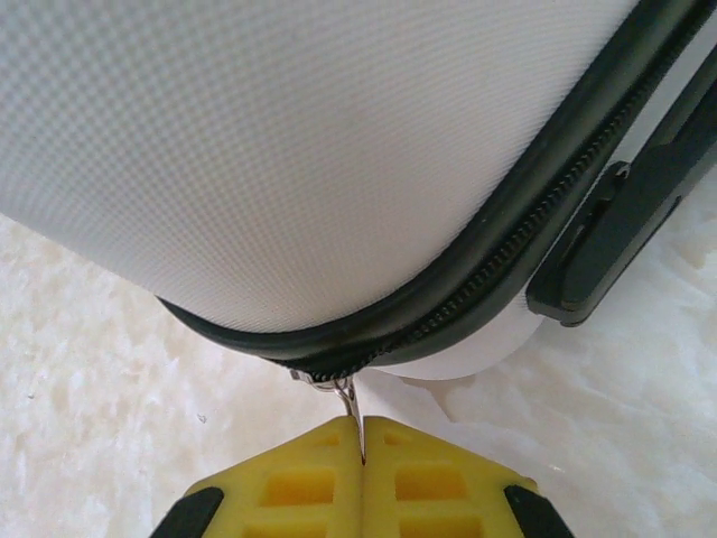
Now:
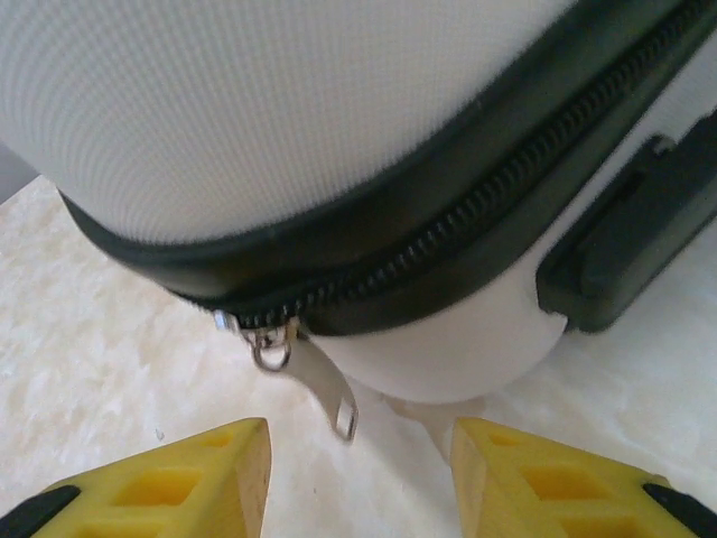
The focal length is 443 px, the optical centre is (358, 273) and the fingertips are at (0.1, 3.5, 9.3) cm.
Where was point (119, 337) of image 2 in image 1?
[143, 334]
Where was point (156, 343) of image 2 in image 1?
[179, 338]
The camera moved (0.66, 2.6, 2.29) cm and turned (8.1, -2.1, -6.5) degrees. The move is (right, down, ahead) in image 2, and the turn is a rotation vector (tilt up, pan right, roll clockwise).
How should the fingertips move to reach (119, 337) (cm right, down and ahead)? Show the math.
Same point in image 1: (143, 334)
Lens distortion: small
Corrected for the turn = (143, 334) rotated by (-8.1, 2.1, 6.5) degrees = (148, 373)
Parallax in y = 373 - 337 = 36 px
Pixels from centre = 373 - 273 = 100 px
Depth = (focal length * move down - pixels from centre * move ahead) / parallax = (443 * 2.6 - 100 * 2.29) / 36 = (1151.8 - 229) / 36 = 922.8 / 36 = 25.6 cm
Right of the camera: about -14.0 cm
Down from the camera: about 3.7 cm
From the fingertips = (right, down, depth) - fingertips = (-14.0, 3.7, 25.6) - (0.1, 3.5, 9.3) = (-14.1, 0.2, 16.3) cm
Between the fingers? no
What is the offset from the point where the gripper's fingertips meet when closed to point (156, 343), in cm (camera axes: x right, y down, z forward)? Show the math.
Same point in image 1: (179, 338)
Lens distortion: small
Corrected for the turn = (179, 338) rotated by (-8.1, 2.1, 6.5) degrees = (183, 382)
Parallax in y = 382 - 343 = 39 px
Pixels from centre = 382 - 273 = 109 px
Depth = (focal length * move down - pixels from centre * move ahead) / parallax = (443 * 2.6 - 109 * 2.29) / 39 = (1151.8 - 249.61) / 39 = 902.19 / 39 = 23.1 cm
Right of the camera: about -10.7 cm
Down from the camera: about 3.7 cm
From the fingertips = (right, down, depth) - fingertips = (-10.7, 3.7, 23.1) - (0.1, 3.5, 9.3) = (-10.8, 0.2, 13.8) cm
Between the fingers? no
